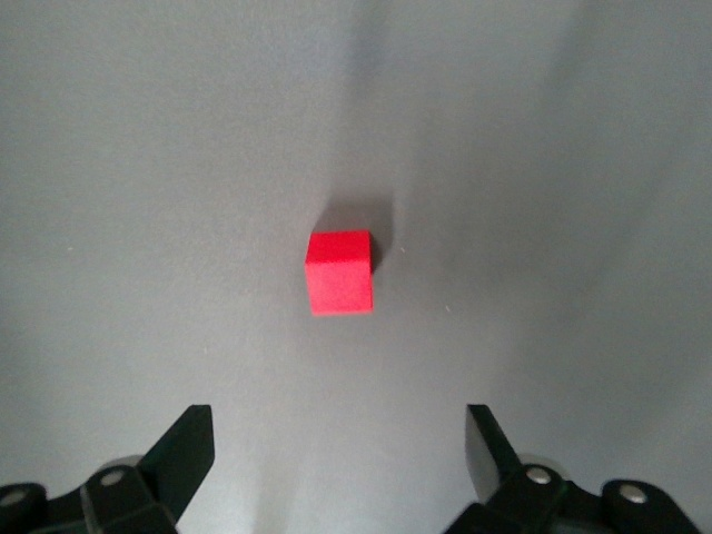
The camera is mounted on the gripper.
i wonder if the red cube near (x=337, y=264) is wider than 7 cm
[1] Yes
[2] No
2
